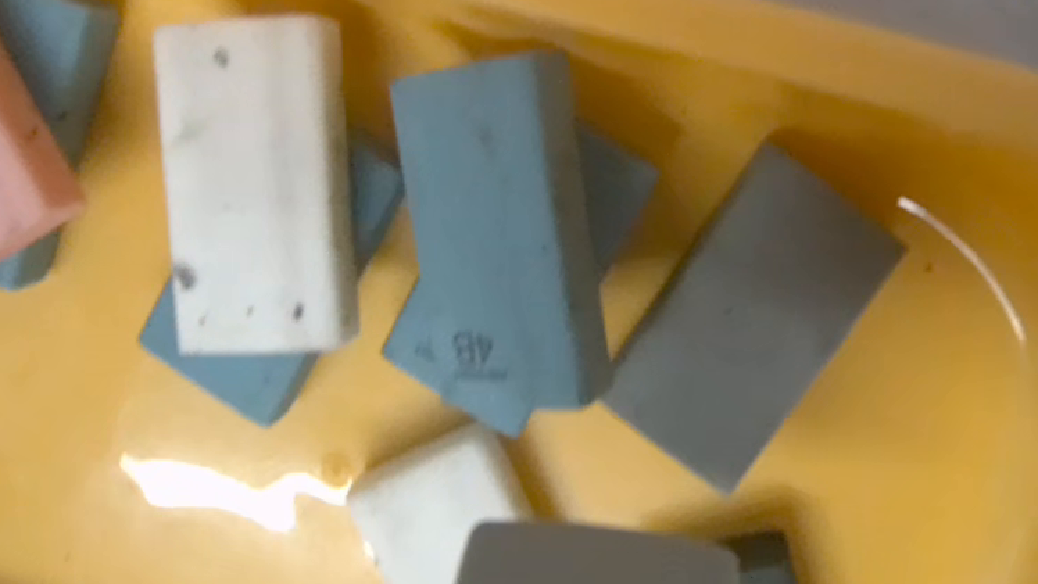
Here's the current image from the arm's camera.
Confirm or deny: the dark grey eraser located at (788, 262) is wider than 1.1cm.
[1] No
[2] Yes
2
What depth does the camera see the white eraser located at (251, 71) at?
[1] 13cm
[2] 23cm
1
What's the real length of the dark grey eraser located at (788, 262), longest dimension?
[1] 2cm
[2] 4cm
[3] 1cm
2
